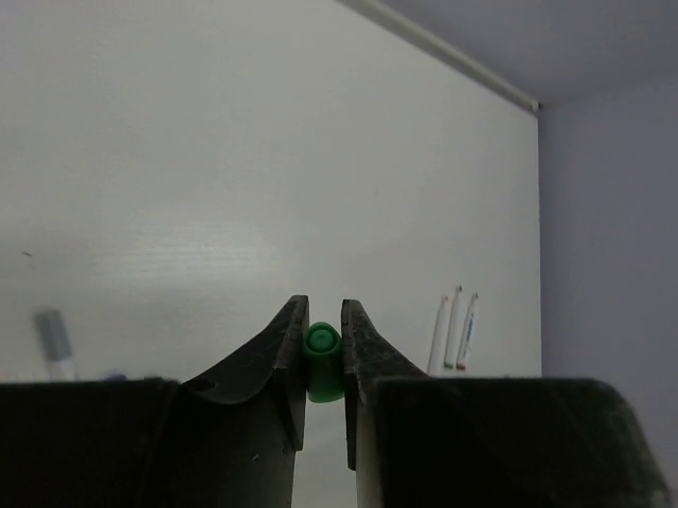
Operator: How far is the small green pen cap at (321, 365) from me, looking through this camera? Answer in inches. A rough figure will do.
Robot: 5 in or so.
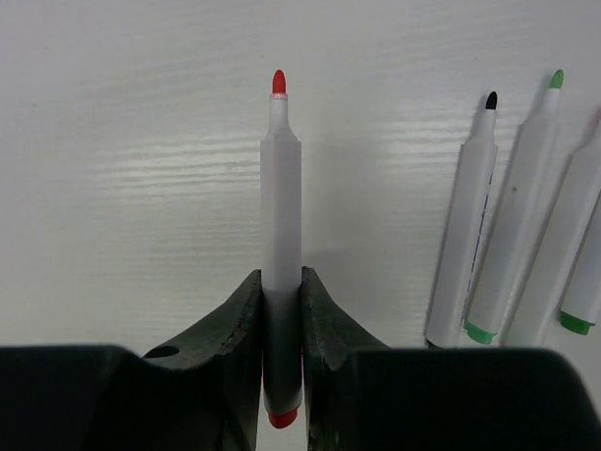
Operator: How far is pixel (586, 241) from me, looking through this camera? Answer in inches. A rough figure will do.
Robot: 6 in or so.
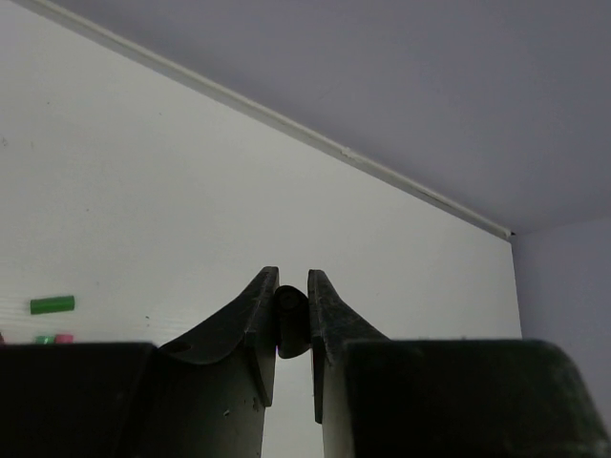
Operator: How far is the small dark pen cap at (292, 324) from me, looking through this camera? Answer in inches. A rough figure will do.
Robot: 5 in or so.
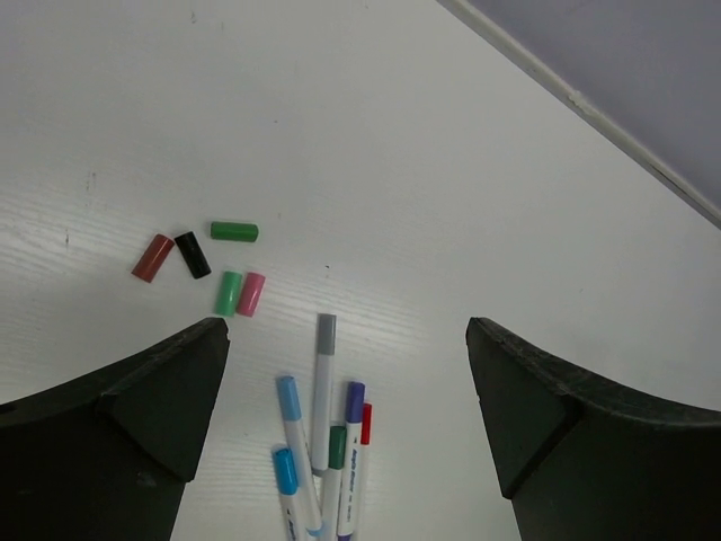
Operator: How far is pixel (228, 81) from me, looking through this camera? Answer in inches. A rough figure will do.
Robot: 12 in or so.
